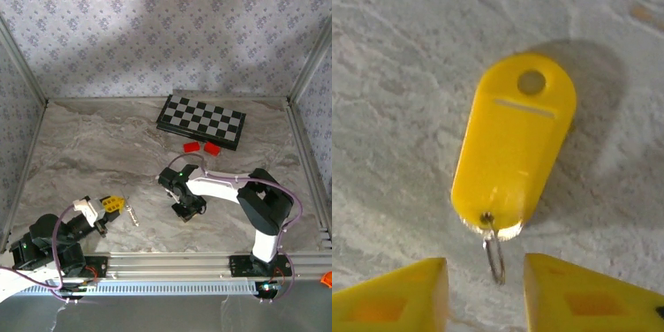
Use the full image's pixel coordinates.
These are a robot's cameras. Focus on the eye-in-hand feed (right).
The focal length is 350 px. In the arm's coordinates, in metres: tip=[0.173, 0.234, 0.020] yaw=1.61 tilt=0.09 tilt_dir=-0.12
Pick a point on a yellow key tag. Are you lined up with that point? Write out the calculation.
Yellow key tag: pixel (514, 146)
Where the gripper would land: (486, 242)
Offset right in the image ≈ 0.007 m
Offset up in the image ≈ 0.036 m
Image right, in the arm's axes = (cos(yaw), sin(yaw)) = (cos(1.61), sin(1.61)) = (-0.039, 0.999)
Image up, in the arm's axes = (-sin(yaw), cos(yaw)) = (-0.999, -0.039)
Move = offset right * image right + offset up * image up = 0.007 * (-0.039, 0.999) + 0.036 * (-0.999, -0.039) = (-0.036, 0.006) m
Goal = tip + move = (0.173, 0.234) + (-0.036, 0.006) = (0.137, 0.240) m
Length of the move = sqrt((-0.036)^2 + 0.006^2) = 0.036 m
Lined up (within 0.02 m)? 0.036 >= 0.02, so no
